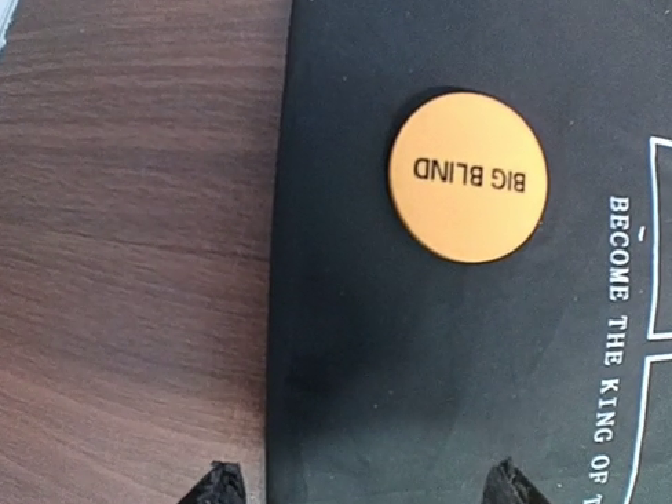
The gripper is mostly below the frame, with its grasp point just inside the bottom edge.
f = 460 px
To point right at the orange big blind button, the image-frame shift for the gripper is up.
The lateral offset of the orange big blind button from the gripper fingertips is 0.029 m right.
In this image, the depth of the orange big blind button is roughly 0.130 m.
